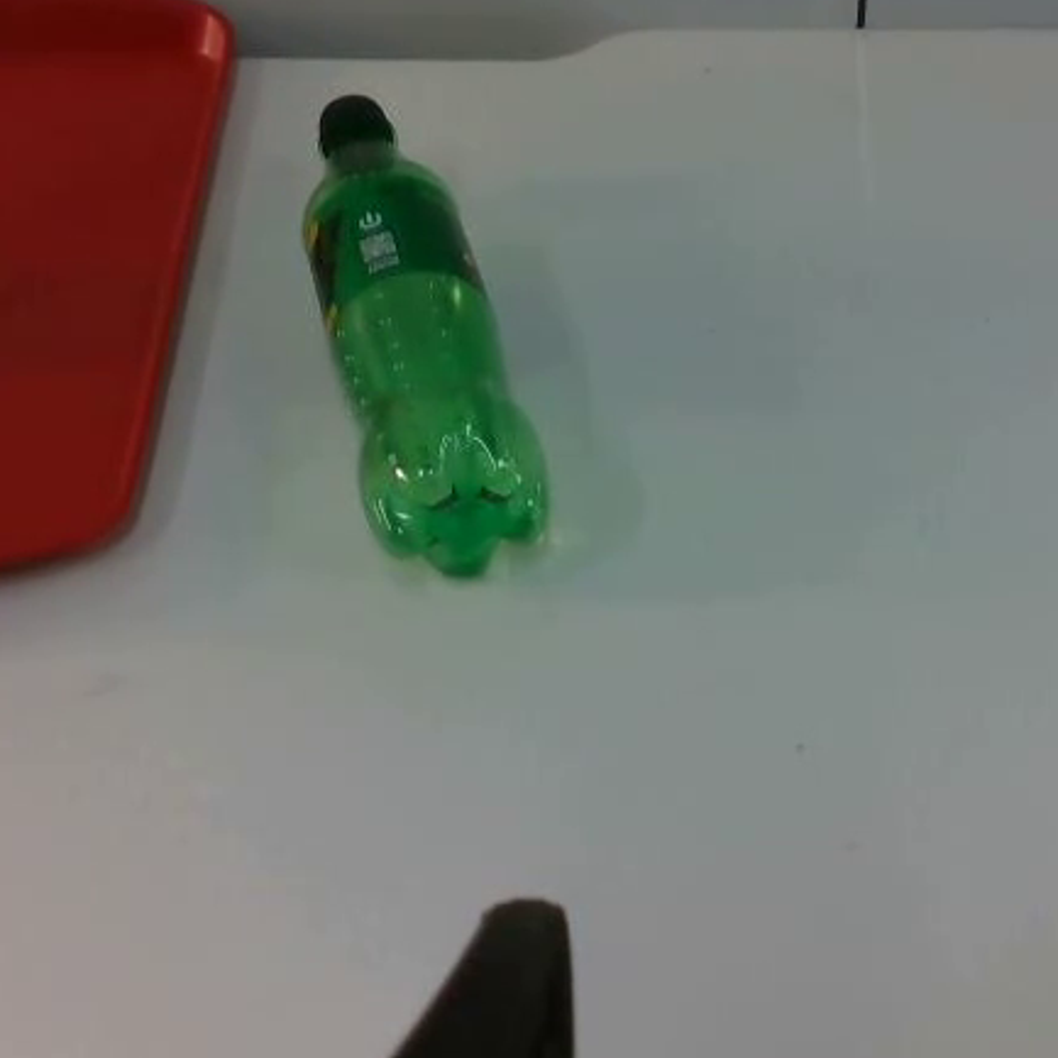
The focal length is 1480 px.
### Find the distance between the bottle and the camera.
0.477 m

### Is the bottle's width under 0.03 m? True or false?
false

